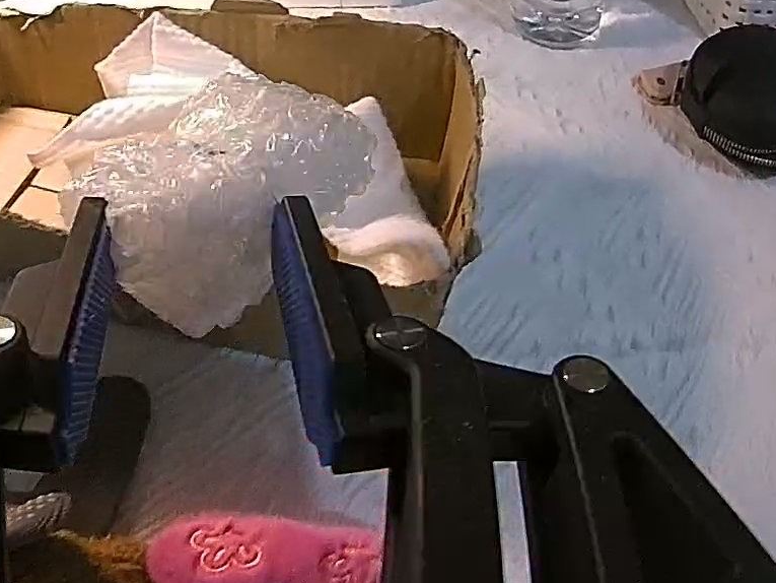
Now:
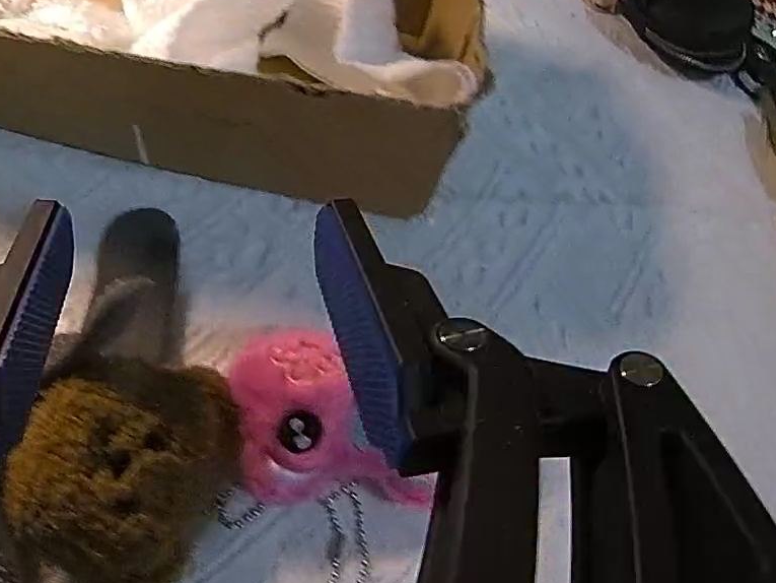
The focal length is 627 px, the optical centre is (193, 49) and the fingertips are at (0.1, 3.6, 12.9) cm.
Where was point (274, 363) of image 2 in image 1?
[193, 546]
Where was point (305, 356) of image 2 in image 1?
[225, 543]
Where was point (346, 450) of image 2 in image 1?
out of view
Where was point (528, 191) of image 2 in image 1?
[546, 342]
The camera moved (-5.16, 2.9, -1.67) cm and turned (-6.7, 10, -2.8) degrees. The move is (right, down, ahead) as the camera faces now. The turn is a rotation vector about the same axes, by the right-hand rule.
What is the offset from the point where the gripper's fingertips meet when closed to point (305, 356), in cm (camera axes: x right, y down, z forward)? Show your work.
Match in image 1: (225, 543)
Lens distortion: noticeable, but triangulation still works here
With the camera's turn undone = (225, 543) rotated by (6.7, -10, 2.8) degrees = (96, 436)
Shift in x = 96 - 305 = -209 px
Pixels from centre = 96 - 193 = -97 px
Depth = (focal length * move right - pixels from centre * move ahead) / shift = (627 * (-5.16) - (-97) * (-1.67)) / (-209) = (-3235.32 - 161.99) / (-209) = -3397.31 / (-209) = 16.3 cm
Right of the camera: about 3.2 cm
Down from the camera: about 8.8 cm
Offset = (right, down, depth) - fingertips = (3.2, 8.8, 16.3) - (0.1, 3.6, 12.9) = (3.1, 5.2, 3.4) cm
Between the fingers? no
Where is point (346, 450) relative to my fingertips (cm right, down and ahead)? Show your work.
Match in image 1: out of view, so can't triangulate
Depth: about 13.8 cm
Right of the camera: about 4.1 cm
Down from the camera: about 10.6 cm
Offset = (right, down, depth) - fingertips = (4.1, 10.6, 13.8) - (0.1, 3.6, 12.9) = (4.0, 7.0, 0.9) cm
Between the fingers? no
